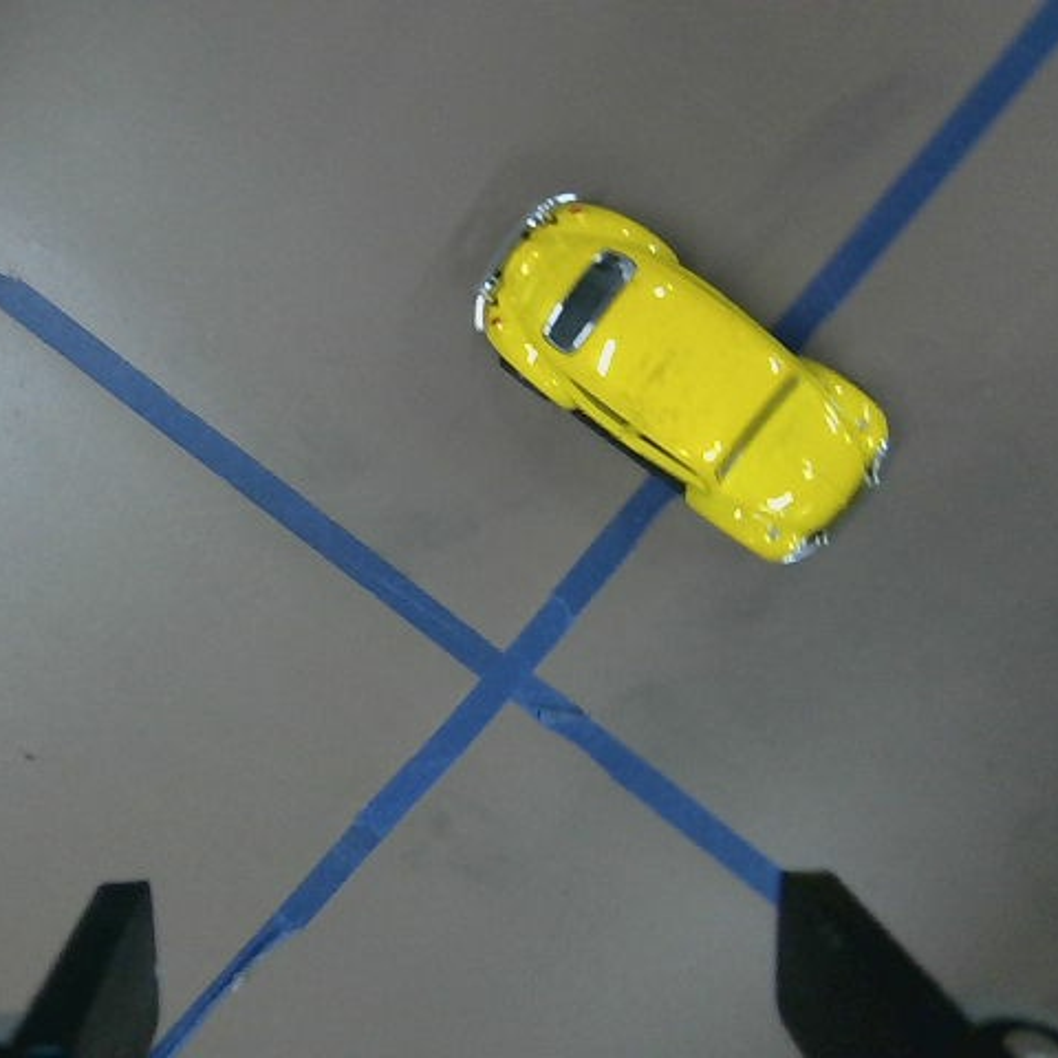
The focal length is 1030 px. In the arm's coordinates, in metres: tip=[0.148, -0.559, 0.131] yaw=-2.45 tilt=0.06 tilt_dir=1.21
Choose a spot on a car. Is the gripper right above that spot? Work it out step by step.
Car: at (591, 314)
Going straight down, the gripper lands at: (450, 662)
Gap right in the image ~ 0.034 m
Gap up in the image ~ 0.095 m
Image right, in the arm's axes = (cos(yaw), sin(yaw)) = (cos(-2.45), sin(-2.45)) = (-0.770, -0.638)
Image up, in the arm's axes = (-sin(yaw), cos(yaw)) = (0.638, -0.770)
Move = gap right * image right + gap up * image up = 0.034 * (-0.770, -0.638) + 0.095 * (0.638, -0.770) = (0.034, -0.095) m
Target = tip + move = (0.148, -0.559) + (0.034, -0.095) = (0.182, -0.654) m
Length of the move = sqrt(0.034**2 + (-0.095)**2) = 0.101 m
Lined up (within 0.02 m)? 0.101 >= 0.02, so no
